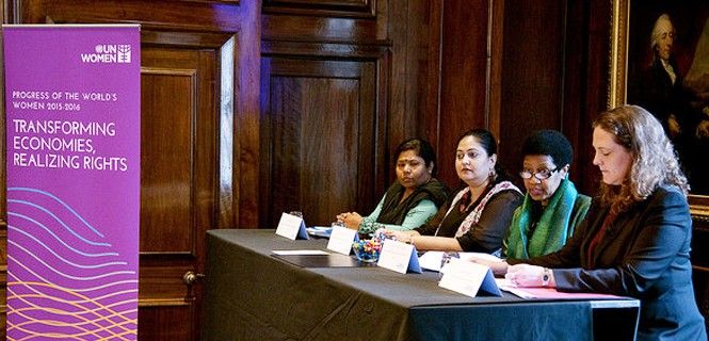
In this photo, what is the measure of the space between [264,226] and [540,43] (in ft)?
5.88

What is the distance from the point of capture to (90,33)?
4.25 metres

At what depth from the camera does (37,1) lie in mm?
5109

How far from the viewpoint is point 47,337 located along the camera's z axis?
4328 mm

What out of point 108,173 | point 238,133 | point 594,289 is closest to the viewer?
point 594,289

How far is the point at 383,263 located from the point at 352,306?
1.71ft

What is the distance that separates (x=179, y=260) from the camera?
5.46 m

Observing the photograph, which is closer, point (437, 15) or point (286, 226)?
point (286, 226)

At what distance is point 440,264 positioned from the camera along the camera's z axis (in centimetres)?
359

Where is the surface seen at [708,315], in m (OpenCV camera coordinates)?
(1.52, 0.62, 4.80)

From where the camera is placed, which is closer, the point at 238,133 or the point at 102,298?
the point at 102,298

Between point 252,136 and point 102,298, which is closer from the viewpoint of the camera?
point 102,298

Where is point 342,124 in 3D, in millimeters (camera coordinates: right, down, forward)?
(-64, -255, 6145)

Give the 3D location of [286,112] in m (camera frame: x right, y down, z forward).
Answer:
(-0.37, -0.32, 6.07)

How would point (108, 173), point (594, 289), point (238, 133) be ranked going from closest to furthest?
point (594, 289) < point (108, 173) < point (238, 133)

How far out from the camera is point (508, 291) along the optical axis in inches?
124

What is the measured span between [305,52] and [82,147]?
79.8 inches

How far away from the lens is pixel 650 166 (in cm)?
322

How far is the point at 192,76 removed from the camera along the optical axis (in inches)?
211

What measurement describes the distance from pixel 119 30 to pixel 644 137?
202cm

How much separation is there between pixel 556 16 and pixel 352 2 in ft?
3.63

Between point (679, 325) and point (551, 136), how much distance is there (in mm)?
1204

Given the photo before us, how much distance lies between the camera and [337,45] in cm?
608
